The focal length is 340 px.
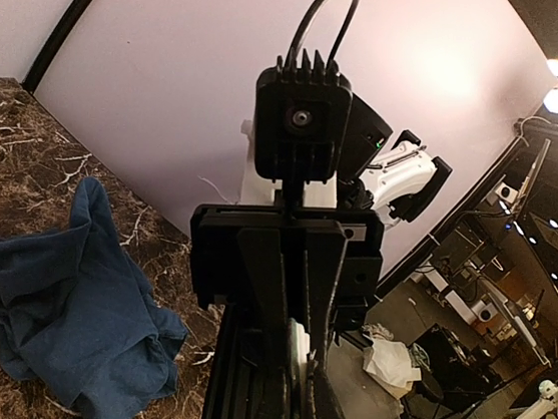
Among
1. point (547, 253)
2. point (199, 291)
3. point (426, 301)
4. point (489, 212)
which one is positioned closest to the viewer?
point (199, 291)

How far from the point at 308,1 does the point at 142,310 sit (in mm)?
631

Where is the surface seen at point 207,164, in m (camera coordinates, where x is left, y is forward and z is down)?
(0.154, 0.732, -0.096)

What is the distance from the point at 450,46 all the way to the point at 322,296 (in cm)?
72.4

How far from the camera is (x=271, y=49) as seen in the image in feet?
2.123

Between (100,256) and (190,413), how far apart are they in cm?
22.9

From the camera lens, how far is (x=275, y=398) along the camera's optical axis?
77 millimetres

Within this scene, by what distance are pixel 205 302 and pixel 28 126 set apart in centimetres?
60.7

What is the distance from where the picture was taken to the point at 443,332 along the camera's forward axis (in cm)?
357.0

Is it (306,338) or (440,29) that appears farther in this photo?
(440,29)

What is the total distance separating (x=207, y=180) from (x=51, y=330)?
1.715 ft

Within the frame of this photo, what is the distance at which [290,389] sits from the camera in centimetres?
8.4

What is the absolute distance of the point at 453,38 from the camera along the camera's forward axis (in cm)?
62.3

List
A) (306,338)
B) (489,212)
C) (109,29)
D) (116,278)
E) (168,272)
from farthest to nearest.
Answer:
(489,212) > (109,29) > (168,272) > (116,278) > (306,338)

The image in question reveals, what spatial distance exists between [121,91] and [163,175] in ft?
0.709

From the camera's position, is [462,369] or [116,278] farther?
[462,369]

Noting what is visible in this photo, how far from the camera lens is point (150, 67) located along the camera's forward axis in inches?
26.15

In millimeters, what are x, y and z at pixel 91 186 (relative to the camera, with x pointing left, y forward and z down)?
(238, 392, -28)

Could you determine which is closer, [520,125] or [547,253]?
[520,125]

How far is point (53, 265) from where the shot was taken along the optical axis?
0.264m

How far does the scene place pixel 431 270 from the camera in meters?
0.800

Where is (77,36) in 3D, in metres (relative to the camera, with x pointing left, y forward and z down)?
(0.473, 0.639, -0.401)

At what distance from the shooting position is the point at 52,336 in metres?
0.250
